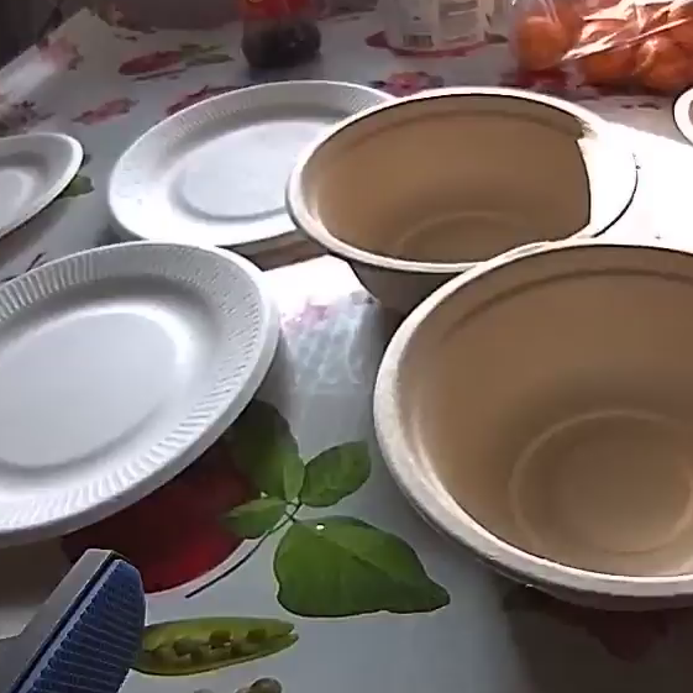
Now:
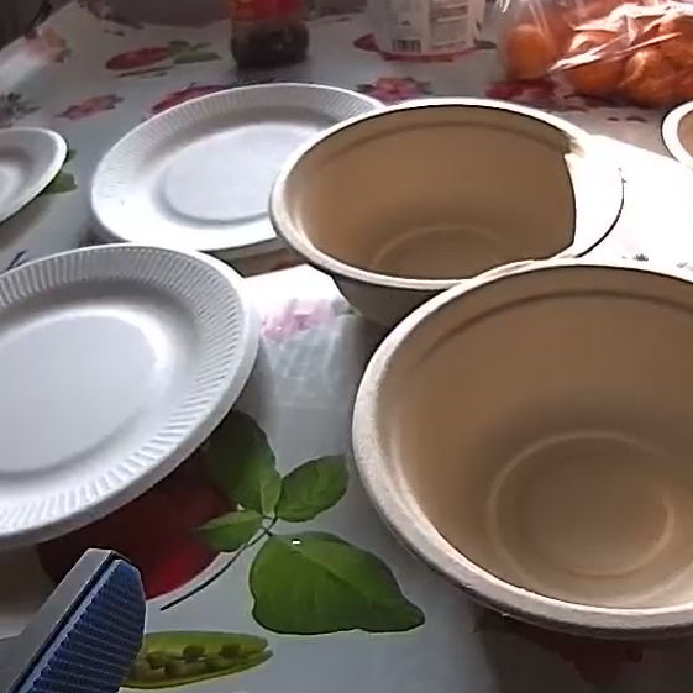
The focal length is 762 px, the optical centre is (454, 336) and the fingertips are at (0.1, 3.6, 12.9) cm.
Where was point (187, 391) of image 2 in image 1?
[209, 382]
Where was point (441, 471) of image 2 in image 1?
[464, 451]
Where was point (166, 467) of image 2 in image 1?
[188, 457]
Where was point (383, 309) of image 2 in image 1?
[402, 296]
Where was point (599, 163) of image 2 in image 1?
[613, 148]
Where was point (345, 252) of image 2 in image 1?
[363, 240]
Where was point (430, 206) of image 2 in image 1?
[446, 194]
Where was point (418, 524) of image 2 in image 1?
[443, 502]
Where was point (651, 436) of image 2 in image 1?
[673, 412]
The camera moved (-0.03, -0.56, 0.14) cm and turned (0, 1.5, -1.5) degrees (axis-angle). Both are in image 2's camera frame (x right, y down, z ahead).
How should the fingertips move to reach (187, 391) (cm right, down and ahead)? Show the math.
In image 1: (209, 382)
Lens distortion: too large to triangulate
Depth: about 26.0 cm
Right of the camera: about -9.5 cm
Down from the camera: about 2.0 cm
Offset = (right, down, depth) - fingertips = (-9.5, 2.0, 26.0) - (0.1, 3.6, 12.9) = (-9.6, -1.6, 13.1) cm
Would the fingertips close on that exact spot? no
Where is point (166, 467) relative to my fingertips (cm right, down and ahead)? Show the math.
In image 1: (188, 457)
Lens distortion: too large to triangulate
Depth: about 22.2 cm
Right of the camera: about -9.0 cm
Down from the camera: about 4.1 cm
Offset = (right, down, depth) - fingertips = (-9.0, 4.1, 22.2) - (0.1, 3.6, 12.9) = (-9.1, 0.5, 9.3) cm
Would the fingertips close on that exact spot? no
